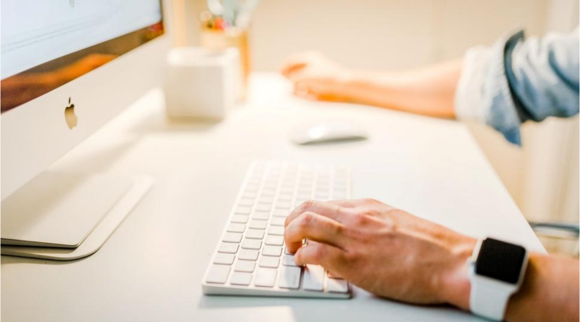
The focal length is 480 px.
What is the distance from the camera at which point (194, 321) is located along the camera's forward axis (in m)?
0.38

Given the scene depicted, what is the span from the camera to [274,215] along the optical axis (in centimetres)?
52

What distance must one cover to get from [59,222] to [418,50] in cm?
116

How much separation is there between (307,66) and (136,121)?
0.40 meters

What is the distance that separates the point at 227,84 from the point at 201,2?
0.59 meters

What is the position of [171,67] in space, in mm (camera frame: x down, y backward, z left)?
(-166, -857, 211)

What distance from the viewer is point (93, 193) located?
1.91 ft

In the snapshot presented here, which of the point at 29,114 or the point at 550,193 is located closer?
the point at 29,114

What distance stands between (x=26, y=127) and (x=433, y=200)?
1.47ft

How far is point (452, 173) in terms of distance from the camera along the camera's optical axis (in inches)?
26.5

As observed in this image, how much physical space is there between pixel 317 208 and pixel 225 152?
311 mm

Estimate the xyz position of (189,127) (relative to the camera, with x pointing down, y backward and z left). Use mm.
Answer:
(-60, -858, 179)

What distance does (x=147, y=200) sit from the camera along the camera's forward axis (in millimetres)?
588

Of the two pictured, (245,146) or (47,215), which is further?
(245,146)

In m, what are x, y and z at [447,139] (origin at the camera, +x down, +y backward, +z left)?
(-0.04, -0.81, -0.26)

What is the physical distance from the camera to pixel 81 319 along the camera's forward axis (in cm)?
39

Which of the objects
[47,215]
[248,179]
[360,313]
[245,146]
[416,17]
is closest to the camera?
[360,313]

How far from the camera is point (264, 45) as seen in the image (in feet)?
4.71

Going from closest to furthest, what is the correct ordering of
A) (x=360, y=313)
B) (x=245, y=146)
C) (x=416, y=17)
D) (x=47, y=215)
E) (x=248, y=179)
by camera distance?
1. (x=360, y=313)
2. (x=47, y=215)
3. (x=248, y=179)
4. (x=245, y=146)
5. (x=416, y=17)

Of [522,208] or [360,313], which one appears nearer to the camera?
[360,313]

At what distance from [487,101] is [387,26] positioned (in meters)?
0.64

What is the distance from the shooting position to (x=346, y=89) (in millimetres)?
1000

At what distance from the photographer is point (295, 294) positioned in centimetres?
41
